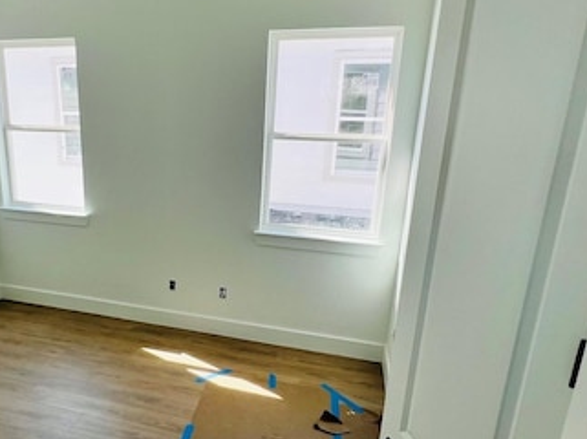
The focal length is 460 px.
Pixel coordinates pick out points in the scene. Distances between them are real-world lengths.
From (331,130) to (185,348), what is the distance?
1.91 metres

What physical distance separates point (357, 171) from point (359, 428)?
167 cm

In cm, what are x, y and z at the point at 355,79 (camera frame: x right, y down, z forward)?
(36, -92, 325)

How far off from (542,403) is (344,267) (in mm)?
2427

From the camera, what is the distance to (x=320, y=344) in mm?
3544

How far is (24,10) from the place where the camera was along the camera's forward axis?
3112 mm

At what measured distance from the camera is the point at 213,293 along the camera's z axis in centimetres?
353

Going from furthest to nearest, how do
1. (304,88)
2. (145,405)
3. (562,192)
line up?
(304,88)
(145,405)
(562,192)

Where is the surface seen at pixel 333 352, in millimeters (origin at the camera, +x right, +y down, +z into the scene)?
(250, 999, 3549)

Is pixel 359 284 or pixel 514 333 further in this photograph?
pixel 359 284

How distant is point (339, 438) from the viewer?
106 inches

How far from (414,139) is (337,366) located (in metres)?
1.63

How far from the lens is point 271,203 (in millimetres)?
3432

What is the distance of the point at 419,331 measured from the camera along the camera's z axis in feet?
4.36

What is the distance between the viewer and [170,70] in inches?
124

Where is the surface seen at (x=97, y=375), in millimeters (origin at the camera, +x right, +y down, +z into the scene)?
(-1350, 1079, 2885)

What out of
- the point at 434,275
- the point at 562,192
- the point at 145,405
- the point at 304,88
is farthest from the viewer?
the point at 304,88

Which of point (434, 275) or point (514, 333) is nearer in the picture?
point (514, 333)

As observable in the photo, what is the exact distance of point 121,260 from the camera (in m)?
3.55

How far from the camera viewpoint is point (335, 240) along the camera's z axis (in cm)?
332

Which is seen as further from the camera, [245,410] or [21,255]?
[21,255]

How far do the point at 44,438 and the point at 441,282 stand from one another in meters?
2.29

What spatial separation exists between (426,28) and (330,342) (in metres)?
2.17
